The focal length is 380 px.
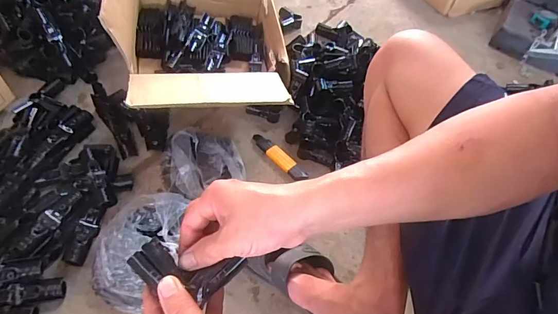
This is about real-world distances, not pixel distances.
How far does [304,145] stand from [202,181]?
23.4 cm

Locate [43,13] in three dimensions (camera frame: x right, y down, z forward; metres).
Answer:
(-0.553, -0.338, 0.883)

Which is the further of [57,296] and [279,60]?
[279,60]

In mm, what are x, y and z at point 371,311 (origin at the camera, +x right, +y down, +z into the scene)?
(124, 205, 500)

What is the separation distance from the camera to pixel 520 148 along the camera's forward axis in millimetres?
315

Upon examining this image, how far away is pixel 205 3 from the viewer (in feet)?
3.234

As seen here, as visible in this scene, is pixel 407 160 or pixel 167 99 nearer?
pixel 407 160

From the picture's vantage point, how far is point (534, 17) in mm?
1198

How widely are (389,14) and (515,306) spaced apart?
3.622 ft

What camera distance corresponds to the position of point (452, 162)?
1.062 ft

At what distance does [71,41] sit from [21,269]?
56.1 centimetres

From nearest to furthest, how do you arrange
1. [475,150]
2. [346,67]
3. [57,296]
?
[475,150], [57,296], [346,67]

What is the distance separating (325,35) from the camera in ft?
3.625

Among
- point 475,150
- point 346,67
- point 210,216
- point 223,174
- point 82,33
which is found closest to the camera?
point 475,150

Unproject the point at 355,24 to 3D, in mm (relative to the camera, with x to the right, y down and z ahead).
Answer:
(242, -416, 1184)

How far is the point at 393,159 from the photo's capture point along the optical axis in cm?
33.3

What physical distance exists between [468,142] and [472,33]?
1.124 metres

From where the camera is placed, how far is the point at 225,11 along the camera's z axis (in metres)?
1.008

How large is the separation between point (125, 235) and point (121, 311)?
12.0 cm

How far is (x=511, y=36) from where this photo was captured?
3.855ft

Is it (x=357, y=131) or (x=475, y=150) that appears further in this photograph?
(x=357, y=131)

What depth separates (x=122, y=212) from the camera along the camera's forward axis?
0.671 meters

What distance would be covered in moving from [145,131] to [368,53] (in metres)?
0.519
